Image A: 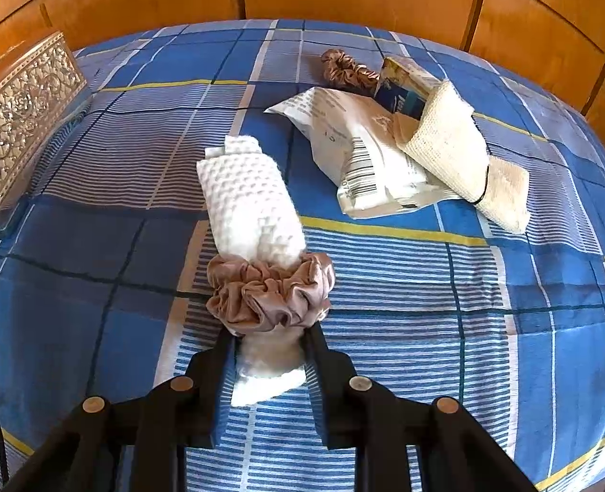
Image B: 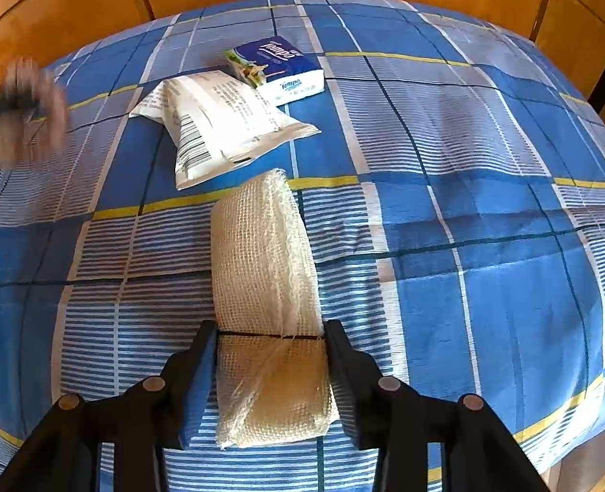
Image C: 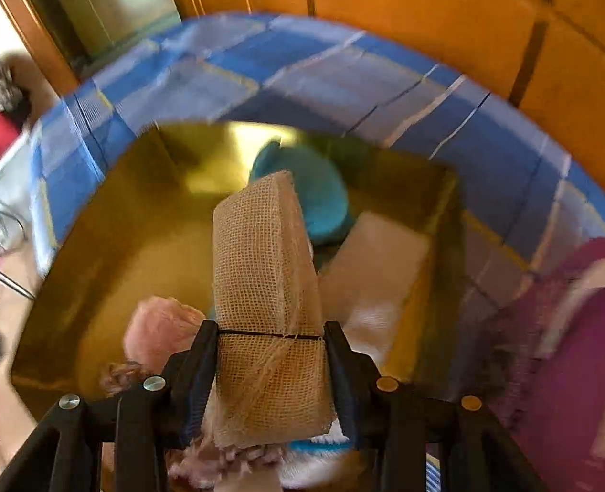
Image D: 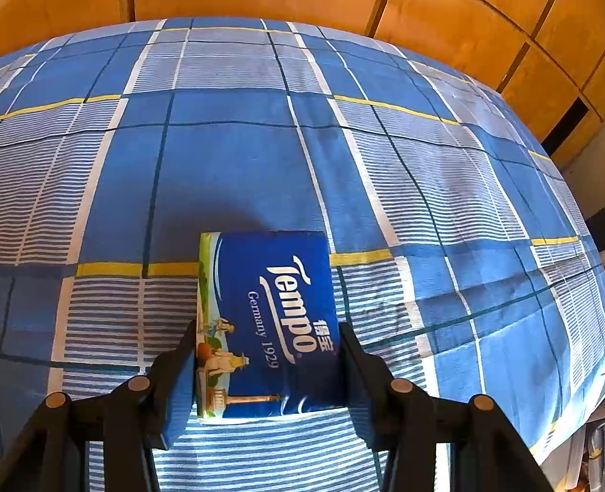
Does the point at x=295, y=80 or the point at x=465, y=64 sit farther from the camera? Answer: The point at x=465, y=64 sits farther back.
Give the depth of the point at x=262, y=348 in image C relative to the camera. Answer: 0.099 m.
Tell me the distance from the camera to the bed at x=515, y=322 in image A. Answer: I'd say 0.129 m.
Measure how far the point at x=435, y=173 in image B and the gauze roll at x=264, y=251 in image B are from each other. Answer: Roughly 0.121 m.
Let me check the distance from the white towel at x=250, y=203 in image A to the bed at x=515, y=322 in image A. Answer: They're about 0.154 m apart.
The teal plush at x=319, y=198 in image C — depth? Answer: 0.178 m, roughly.
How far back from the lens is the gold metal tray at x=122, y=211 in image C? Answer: 0.237 m or so.
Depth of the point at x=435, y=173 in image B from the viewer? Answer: 0.165 m from the camera.
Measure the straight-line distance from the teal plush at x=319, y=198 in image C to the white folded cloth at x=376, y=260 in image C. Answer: About 0.053 m apart.
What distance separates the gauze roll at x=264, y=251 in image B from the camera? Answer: The depth is 0.111 m.
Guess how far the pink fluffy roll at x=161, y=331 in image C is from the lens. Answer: The camera is 0.150 m from the pink fluffy roll at x=161, y=331 in image C.
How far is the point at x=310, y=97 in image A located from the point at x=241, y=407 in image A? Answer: About 0.176 m, straight-line.
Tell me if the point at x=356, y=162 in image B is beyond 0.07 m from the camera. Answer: Yes.
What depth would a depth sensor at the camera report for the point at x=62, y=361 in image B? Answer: It's about 0.108 m away.
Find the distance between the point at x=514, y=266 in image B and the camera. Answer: Looks like 0.135 m.
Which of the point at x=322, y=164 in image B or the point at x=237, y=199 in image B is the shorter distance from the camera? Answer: I'd say the point at x=237, y=199 in image B.
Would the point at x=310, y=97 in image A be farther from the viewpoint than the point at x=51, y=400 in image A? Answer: Yes.
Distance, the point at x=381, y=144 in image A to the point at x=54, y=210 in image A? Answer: Best guess: 0.207 m.
